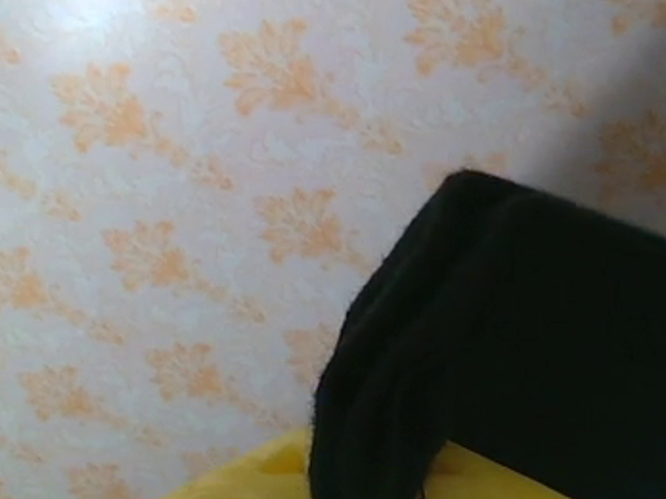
Depth reading at the point at x=408, y=215?
[a] 0.248 meters
[b] 1.120 meters
[c] 0.410 meters
[d] 0.678 meters
c
Give an estimate of the distance between the point at x=85, y=280 and the point at x=263, y=12.
[a] 0.204 meters
[b] 0.095 meters
a
Is the point at x=385, y=92 nearer to the camera than the point at x=85, y=280, or the other way round?
[a] the point at x=385, y=92
[b] the point at x=85, y=280
a
Given the point at x=159, y=199 and the point at x=263, y=12, return the one closer to the camera.
[a] the point at x=263, y=12
[b] the point at x=159, y=199
a
